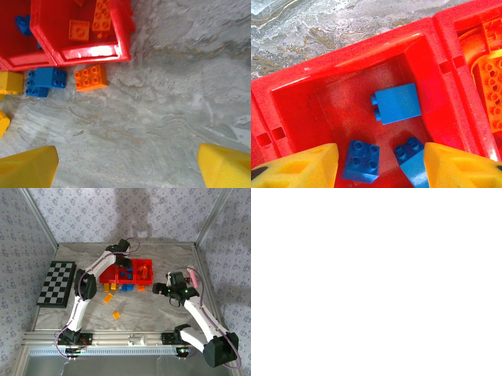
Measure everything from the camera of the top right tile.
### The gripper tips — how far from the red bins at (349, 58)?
I'd put it at 6.0 cm.

